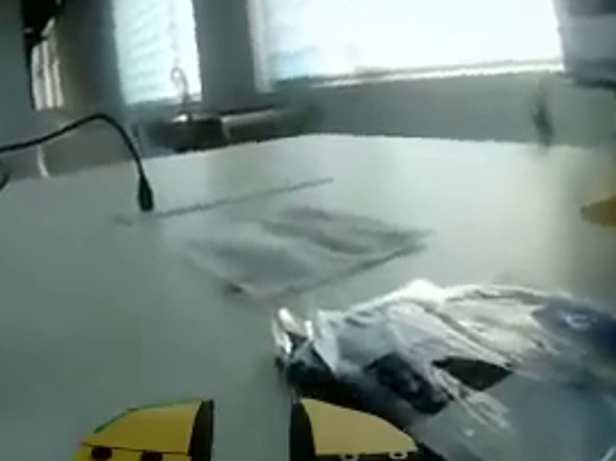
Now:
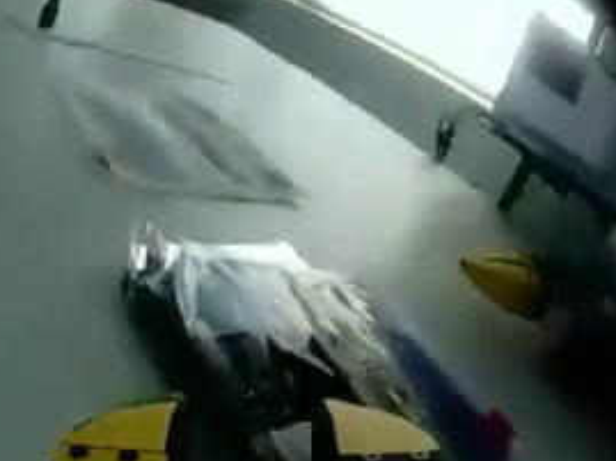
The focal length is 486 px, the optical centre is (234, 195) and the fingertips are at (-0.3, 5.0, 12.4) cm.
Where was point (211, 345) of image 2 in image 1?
[360, 375]
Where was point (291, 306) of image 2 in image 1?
[428, 322]
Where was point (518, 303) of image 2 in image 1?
out of view
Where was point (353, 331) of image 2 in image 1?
[499, 318]
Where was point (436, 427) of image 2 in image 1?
[599, 361]
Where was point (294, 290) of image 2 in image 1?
[429, 309]
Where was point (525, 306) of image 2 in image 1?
out of view
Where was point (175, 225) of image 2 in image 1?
[312, 307]
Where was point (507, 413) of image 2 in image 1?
out of view
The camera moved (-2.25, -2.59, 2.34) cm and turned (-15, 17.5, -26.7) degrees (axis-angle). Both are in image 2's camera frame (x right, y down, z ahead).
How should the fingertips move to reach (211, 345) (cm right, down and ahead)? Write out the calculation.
Match in image 1: (360, 375)
Lens distortion: too large to triangulate
Estimated depth ≈ 15.5 cm
Right of the camera = (x − centre x) × depth / focal length = (211 − 234) × 15.5 / 486 = -0.7 cm
Down from the camera = (y − centre y) × depth / focal length = (345 − 195) × 15.5 / 486 = 4.8 cm
Offset = (right, down, depth) − fingertips = (-0.7, 4.8, 15.5) − (-0.3, 5.0, 12.4) = (-0.4, -0.2, 3.1) cm
Between the fingers? no
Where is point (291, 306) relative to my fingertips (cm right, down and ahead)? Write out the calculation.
Match in image 1: (428, 322)
Lens distortion: too large to triangulate
Estimated depth ≈ 18.9 cm
Right of the camera = (x − centre x) × depth / focal length = (291 − 234) × 18.9 / 486 = 2.2 cm
Down from the camera = (y − centre y) × depth / focal length = (306 − 195) × 18.9 / 486 = 4.3 cm
Offset = (right, down, depth) − fingertips = (2.2, 4.3, 18.9) − (-0.3, 5.0, 12.4) = (2.5, -0.7, 6.5) cm
Between the fingers? no
